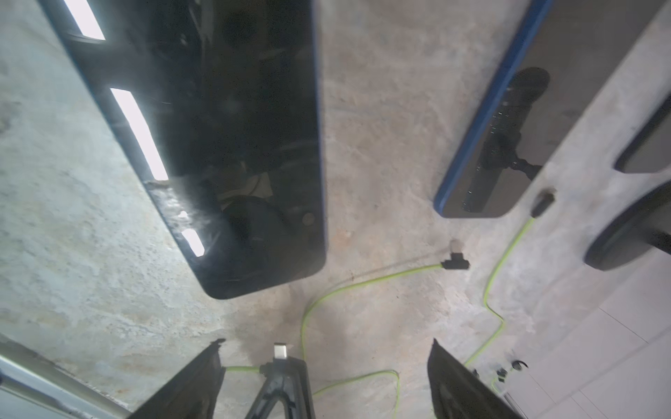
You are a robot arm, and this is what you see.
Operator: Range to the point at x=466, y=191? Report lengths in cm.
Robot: 14.4 centimeters from the camera.
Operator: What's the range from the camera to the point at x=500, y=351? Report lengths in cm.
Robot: Somewhere near 40.9 centimeters.
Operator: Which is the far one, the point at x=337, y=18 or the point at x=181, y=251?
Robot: The point at x=181, y=251 lies farther out.
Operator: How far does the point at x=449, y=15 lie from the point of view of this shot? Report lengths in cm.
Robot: I'd say 9.4 centimeters.
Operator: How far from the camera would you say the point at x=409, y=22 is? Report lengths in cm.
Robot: 9.0 centimeters or so.
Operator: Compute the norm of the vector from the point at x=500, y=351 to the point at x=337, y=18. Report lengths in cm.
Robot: Looks like 52.6 centimeters.
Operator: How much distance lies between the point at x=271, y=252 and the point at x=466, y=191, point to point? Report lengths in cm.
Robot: Estimated: 12.1 centimeters.
